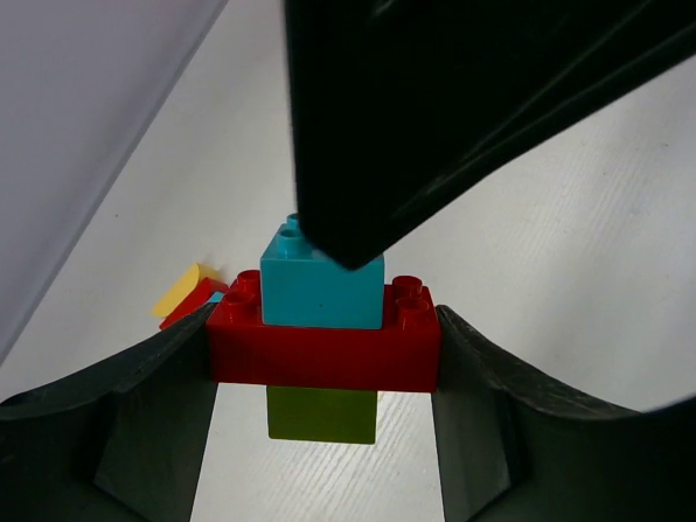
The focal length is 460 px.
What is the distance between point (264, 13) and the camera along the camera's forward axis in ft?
1.647

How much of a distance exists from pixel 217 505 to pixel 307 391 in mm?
308

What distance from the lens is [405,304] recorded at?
128 millimetres

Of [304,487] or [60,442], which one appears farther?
[304,487]

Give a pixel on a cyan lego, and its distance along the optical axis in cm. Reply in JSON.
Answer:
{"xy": [319, 286], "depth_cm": 11.5}

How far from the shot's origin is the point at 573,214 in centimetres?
33.3

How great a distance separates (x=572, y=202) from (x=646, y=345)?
0.109 m

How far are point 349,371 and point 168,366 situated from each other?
0.151 feet

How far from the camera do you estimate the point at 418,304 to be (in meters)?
0.128

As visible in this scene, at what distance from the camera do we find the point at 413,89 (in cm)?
5.3

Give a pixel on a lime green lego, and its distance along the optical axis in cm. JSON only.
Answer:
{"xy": [321, 416], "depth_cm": 12.8}

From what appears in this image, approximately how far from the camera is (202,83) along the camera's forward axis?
50.7 centimetres

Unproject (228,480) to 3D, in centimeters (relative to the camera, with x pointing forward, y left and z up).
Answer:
(37.1, 9.9, -18.1)

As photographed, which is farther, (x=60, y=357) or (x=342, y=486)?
(x=60, y=357)

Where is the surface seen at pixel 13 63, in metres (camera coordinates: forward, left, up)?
(0.427, 0.322, 0.190)

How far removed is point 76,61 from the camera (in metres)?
0.471

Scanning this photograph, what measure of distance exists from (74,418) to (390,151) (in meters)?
0.059

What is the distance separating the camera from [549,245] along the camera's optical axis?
1.095 ft

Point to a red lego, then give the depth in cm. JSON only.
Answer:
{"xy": [325, 350], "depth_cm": 12.0}
